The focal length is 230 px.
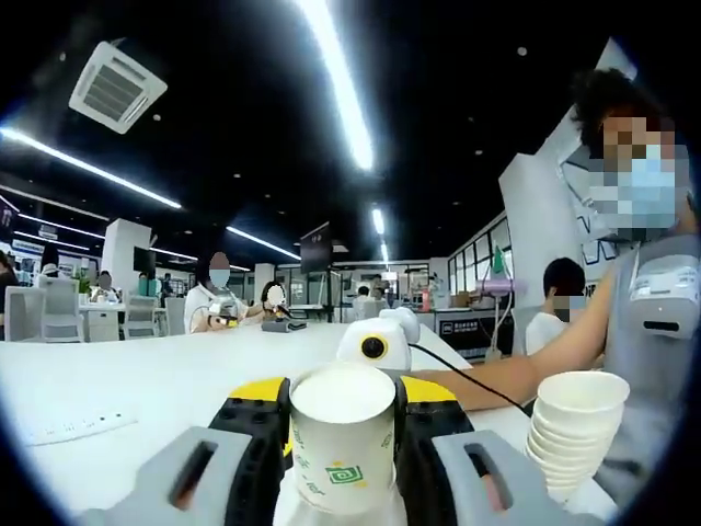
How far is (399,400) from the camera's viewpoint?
0.290 ft

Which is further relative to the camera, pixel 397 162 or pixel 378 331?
pixel 397 162

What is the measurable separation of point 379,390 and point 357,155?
9.304 feet

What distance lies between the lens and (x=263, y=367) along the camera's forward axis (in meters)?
0.583

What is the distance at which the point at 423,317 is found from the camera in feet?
9.668

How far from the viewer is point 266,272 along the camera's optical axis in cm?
577.7

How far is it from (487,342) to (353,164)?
120.60 inches

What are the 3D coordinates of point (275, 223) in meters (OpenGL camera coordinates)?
(-1.634, 1.154, -4.907)

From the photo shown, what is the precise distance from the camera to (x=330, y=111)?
197.6 cm

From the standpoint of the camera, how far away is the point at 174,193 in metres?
3.148

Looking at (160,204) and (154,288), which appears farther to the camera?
(160,204)

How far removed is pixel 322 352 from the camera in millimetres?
804

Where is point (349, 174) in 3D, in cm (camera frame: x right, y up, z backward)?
(1.5, 148.3, -322.5)

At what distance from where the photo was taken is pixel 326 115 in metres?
2.045

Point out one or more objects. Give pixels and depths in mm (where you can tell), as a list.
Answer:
- grey shirt (643, 362)
- white paper cup (344, 438): 84 mm
- white power strip (77, 425)
- white table (131, 378)

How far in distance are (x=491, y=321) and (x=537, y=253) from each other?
1.129 m

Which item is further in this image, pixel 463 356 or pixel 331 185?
pixel 331 185

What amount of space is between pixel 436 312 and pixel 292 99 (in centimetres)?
302.5
